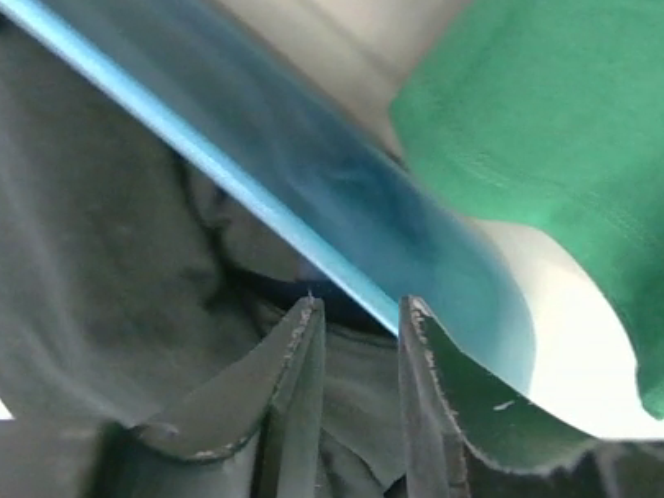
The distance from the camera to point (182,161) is 7.4 inches.
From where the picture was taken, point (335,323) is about 8.1 inches away.
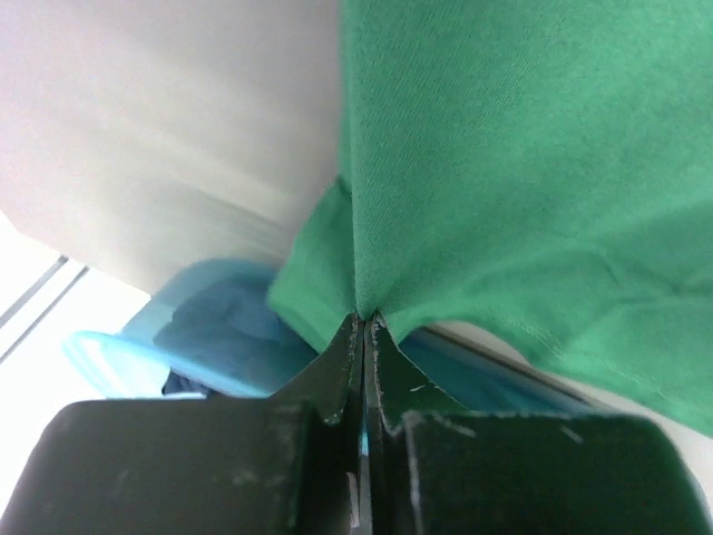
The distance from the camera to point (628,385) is 7.3 inches.
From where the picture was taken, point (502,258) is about 6.3 inches away.
